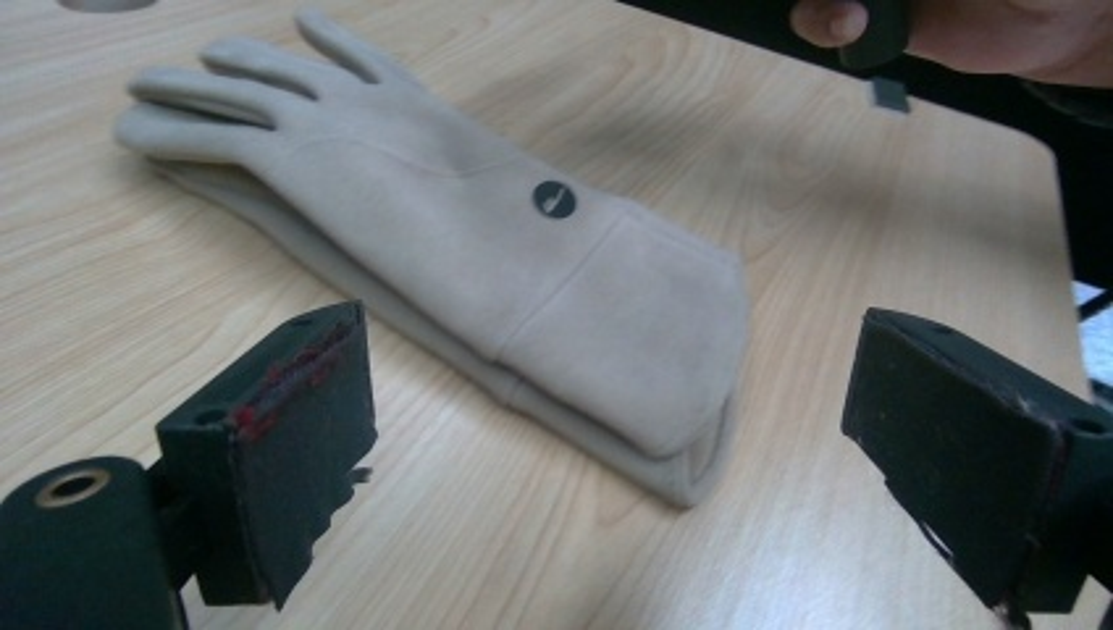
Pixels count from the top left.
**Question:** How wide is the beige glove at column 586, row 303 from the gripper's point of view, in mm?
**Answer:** Approx. 75 mm.

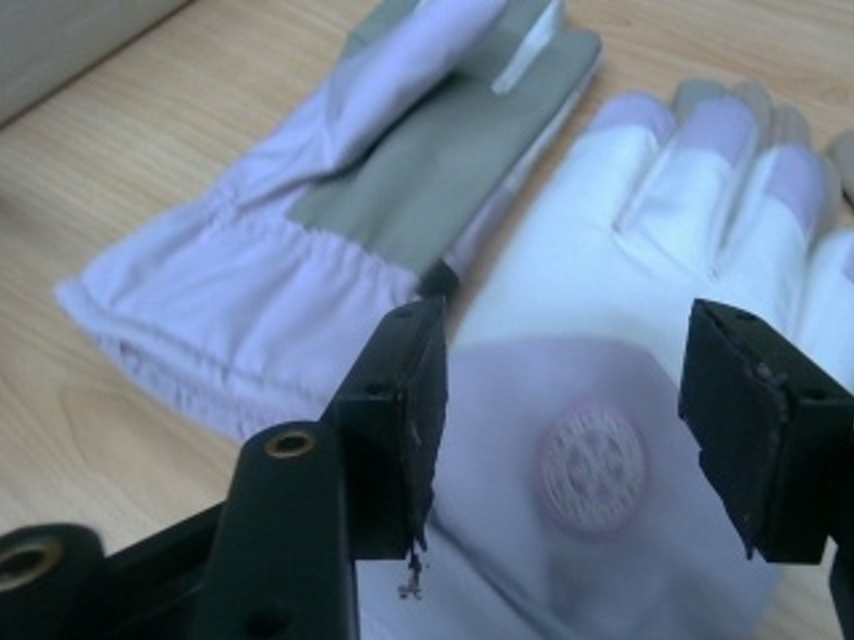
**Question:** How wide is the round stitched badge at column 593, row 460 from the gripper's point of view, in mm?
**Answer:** Approx. 25 mm.

